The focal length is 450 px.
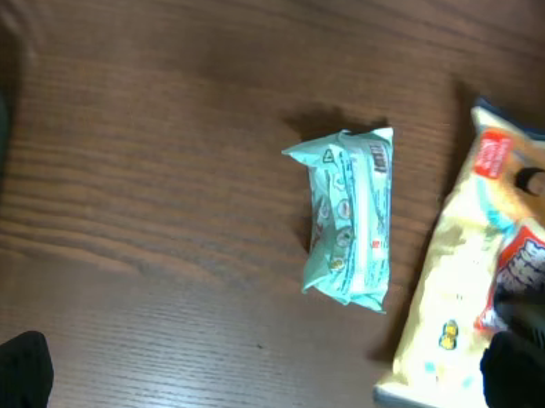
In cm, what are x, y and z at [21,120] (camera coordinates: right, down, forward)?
(-17.6, -5.9, 30.8)

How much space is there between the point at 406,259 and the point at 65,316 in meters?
0.24

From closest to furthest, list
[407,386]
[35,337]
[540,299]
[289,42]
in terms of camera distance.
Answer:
[35,337] < [540,299] < [407,386] < [289,42]

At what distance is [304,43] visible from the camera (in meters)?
0.33

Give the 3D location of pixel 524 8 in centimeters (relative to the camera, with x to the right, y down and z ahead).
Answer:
(19.3, -14.9, 34.3)

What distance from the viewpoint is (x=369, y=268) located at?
0.936ft

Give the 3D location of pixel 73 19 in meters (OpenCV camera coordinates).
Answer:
(-0.143, -0.132, 0.315)

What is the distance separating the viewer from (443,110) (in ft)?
1.09

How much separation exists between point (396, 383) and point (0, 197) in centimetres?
30.1

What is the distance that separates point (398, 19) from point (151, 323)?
0.28 meters

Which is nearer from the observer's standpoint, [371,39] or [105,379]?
[105,379]

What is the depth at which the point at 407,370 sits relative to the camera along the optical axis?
0.975ft

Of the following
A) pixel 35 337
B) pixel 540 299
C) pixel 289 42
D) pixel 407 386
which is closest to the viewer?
pixel 35 337

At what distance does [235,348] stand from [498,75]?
0.28 m

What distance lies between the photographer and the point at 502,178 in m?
0.30

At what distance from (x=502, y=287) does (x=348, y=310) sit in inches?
3.99

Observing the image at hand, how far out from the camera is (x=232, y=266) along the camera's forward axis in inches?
12.39

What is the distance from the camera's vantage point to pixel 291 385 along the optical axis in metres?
0.31

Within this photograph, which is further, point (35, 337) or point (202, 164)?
point (202, 164)

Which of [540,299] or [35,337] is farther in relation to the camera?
[540,299]

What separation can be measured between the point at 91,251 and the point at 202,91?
0.448 ft

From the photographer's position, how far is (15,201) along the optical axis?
305 millimetres

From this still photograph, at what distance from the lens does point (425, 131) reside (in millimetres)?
331
